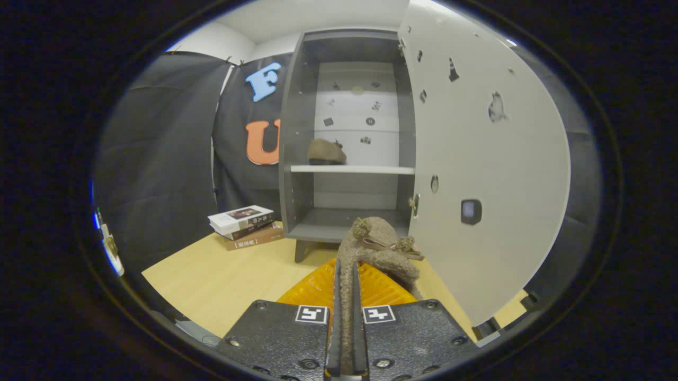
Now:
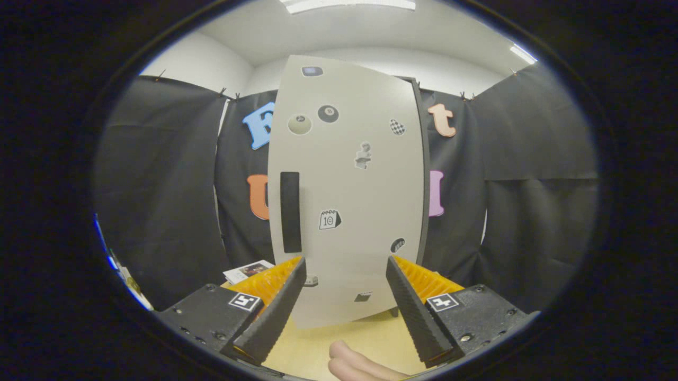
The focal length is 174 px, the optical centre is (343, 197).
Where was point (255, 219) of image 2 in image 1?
[250, 165]
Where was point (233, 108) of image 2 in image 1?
[237, 72]
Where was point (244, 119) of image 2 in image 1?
[248, 78]
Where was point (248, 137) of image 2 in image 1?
[250, 92]
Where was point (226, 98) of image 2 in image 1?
[231, 64]
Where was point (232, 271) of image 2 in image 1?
[218, 215]
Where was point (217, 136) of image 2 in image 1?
[219, 95]
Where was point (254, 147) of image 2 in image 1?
[255, 99]
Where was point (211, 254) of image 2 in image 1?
[201, 207]
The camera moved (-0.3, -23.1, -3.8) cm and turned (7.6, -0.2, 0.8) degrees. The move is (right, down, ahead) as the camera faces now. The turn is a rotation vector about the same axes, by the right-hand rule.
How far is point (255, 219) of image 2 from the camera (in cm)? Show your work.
Match in image 1: (250, 165)
Lens distortion: too large to triangulate
Estimated depth ≈ 95.0 cm
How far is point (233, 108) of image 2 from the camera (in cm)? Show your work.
Match in image 1: (237, 72)
Lens distortion: too large to triangulate
Estimated depth ≈ 94.6 cm
